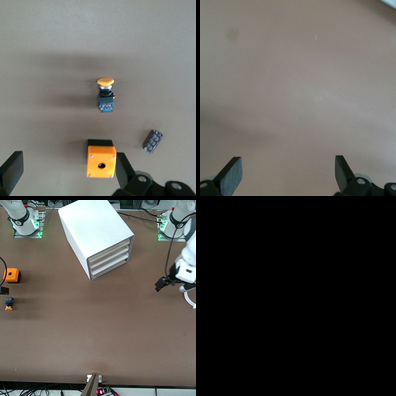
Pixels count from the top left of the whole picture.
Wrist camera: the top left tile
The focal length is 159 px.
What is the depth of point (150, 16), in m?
0.34
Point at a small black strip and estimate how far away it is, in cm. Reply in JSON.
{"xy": [152, 141], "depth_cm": 43.4}
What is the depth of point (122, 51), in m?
0.37
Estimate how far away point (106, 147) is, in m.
0.42
